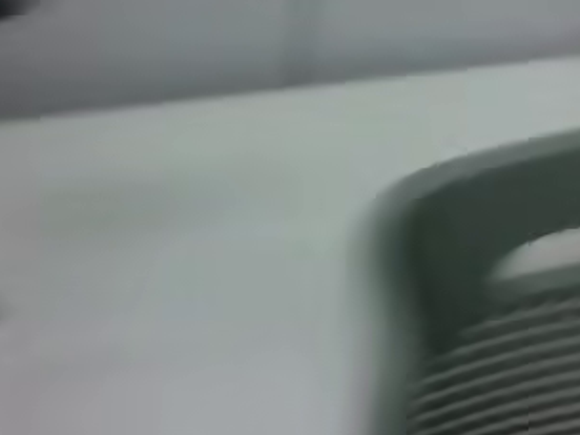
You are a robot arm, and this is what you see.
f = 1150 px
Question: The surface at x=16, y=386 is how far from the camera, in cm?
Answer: Roughly 54.1cm from the viewpoint.

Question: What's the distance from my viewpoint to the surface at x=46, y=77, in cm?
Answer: Approximately 71.6cm.

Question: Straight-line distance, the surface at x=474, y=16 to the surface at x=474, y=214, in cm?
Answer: I get 38.8cm.

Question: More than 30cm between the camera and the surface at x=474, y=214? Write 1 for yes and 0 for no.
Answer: 1

